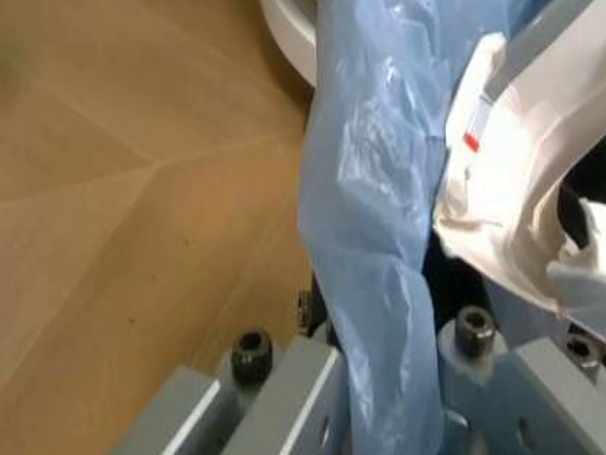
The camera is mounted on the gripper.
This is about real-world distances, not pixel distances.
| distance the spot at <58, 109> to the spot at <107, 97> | 5.6 cm |
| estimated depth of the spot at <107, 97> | 58.7 cm |
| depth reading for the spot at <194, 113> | 57.7 cm |
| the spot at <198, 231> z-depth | 51.6 cm |
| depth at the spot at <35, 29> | 63.2 cm |
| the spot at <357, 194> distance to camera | 9.5 cm |
